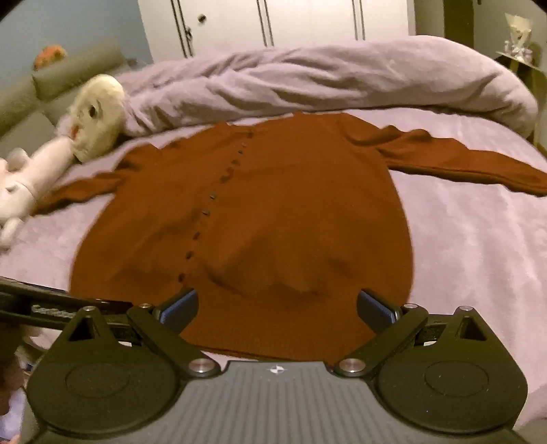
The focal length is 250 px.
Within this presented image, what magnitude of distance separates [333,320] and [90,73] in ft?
6.542

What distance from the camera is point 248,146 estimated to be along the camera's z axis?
1.458ft

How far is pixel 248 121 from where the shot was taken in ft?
1.937

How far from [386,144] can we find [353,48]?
0.322 m

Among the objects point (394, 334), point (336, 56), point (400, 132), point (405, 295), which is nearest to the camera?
point (394, 334)

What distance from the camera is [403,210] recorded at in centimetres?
28.0

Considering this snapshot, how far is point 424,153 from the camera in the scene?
35.6cm

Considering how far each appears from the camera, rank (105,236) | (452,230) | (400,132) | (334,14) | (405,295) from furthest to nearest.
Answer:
(334,14) > (400,132) > (105,236) > (452,230) > (405,295)

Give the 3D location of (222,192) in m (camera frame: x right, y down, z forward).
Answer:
(-0.078, -0.054, 0.354)

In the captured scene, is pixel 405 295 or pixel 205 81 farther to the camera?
pixel 205 81

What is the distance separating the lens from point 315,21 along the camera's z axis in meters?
1.618

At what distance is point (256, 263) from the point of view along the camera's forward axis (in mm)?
263

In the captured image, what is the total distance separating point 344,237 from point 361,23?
2257mm

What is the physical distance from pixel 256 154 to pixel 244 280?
0.797ft

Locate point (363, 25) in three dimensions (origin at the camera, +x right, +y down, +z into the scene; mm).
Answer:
(727, -1729, 1553)

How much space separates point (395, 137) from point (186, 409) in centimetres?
46.9

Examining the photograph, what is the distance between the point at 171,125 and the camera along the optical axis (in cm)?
66.8

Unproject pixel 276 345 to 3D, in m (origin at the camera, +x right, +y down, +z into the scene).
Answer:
(-0.001, 0.098, 0.202)

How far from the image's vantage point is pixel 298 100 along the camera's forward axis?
0.555 meters

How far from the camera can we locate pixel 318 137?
1.387 feet

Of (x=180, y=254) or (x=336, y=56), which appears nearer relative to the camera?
(x=180, y=254)

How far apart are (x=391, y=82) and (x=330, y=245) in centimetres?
47.3

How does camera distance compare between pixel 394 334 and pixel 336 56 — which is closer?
pixel 394 334
